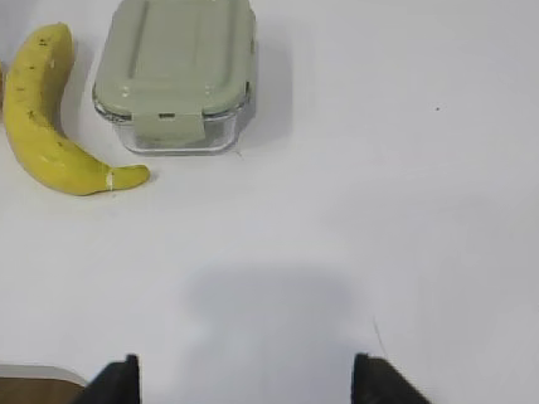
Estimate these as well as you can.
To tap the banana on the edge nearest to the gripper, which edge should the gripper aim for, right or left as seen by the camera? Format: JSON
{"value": "right"}
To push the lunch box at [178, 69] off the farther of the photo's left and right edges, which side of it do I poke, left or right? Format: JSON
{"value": "left"}
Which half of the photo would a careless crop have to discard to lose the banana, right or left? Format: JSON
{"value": "left"}
